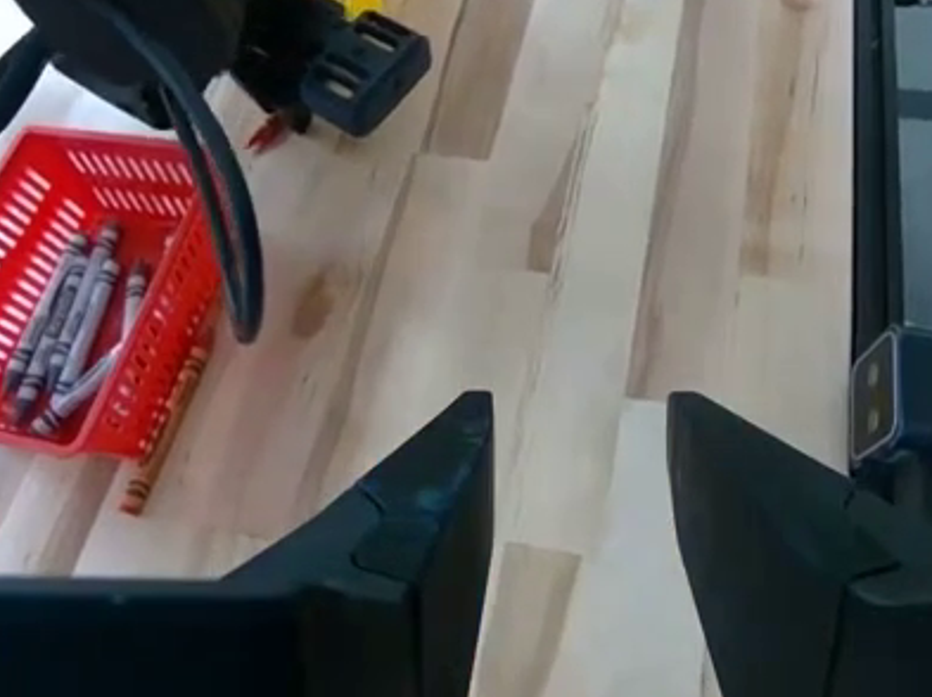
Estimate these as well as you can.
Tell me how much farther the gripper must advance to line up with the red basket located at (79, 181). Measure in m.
0.297
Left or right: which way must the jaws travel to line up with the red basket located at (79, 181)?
left
